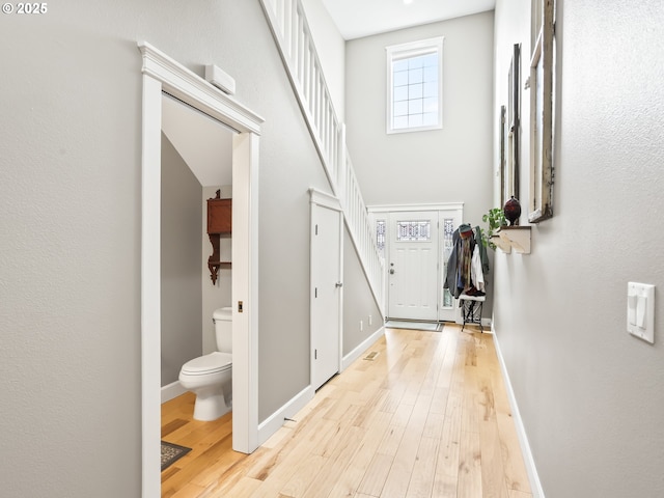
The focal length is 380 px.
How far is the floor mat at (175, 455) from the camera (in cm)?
240.8
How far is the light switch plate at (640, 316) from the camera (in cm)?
82.1
